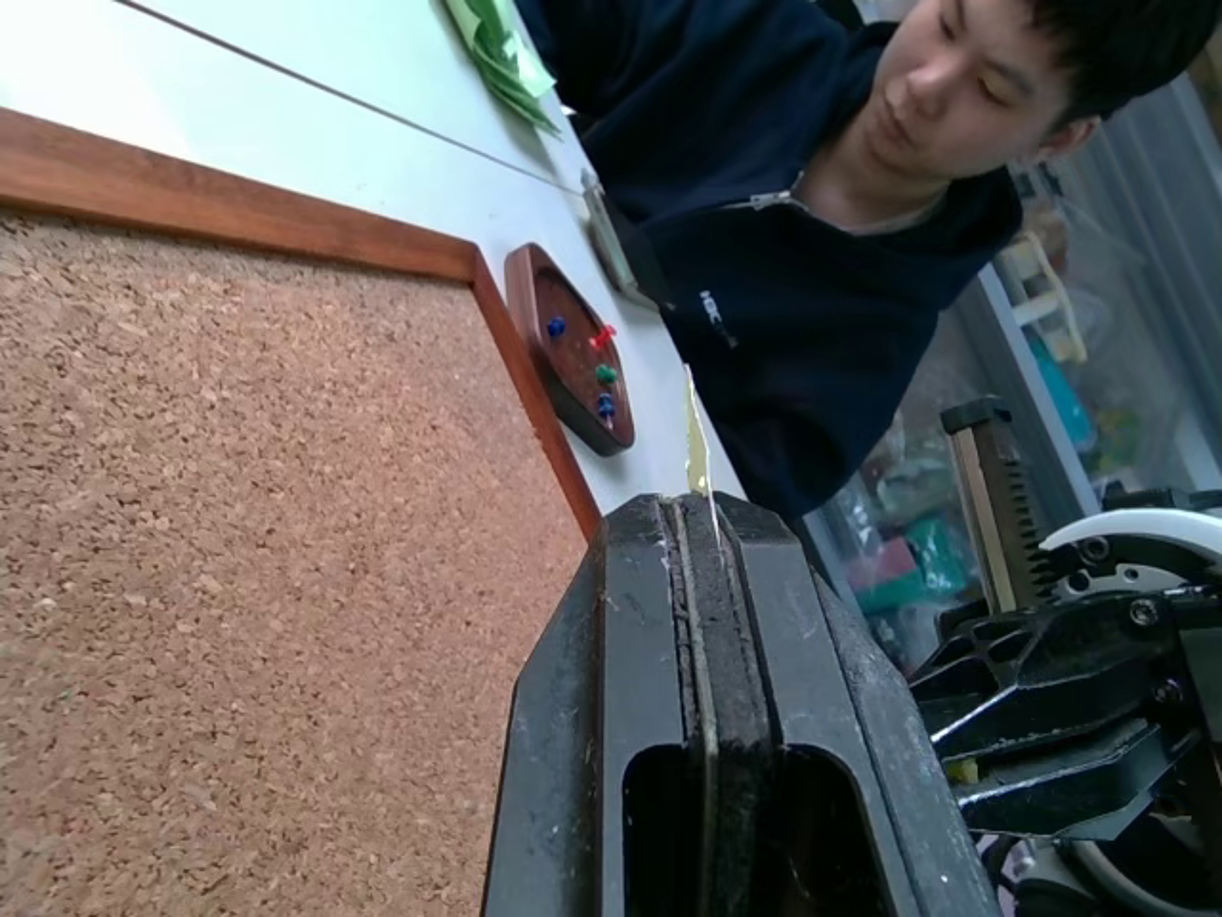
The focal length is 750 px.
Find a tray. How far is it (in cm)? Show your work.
Position in the image: (571, 348)
Edges: (528, 245), (622, 452)
Size in pixels = √((622 - 528)² + (452 - 245)²) = 227 px
True size ≈ 10.9 cm
Distance from the camera = focal length · true size / size in pixels = 750 · 10.9 / 227 = 36.0 cm
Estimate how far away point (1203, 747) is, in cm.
11.7
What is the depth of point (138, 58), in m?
0.18
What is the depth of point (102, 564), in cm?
11.3
